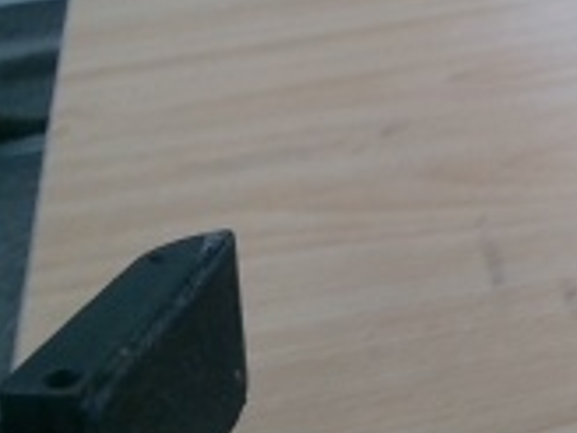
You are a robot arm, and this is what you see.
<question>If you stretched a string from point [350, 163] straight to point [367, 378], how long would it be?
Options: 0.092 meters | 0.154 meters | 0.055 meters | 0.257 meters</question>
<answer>0.092 meters</answer>
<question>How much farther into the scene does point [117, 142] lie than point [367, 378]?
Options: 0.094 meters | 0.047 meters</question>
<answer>0.094 meters</answer>
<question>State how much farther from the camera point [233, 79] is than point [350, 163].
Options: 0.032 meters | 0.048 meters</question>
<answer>0.048 meters</answer>
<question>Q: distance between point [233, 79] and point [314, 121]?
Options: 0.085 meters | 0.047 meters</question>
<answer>0.047 meters</answer>
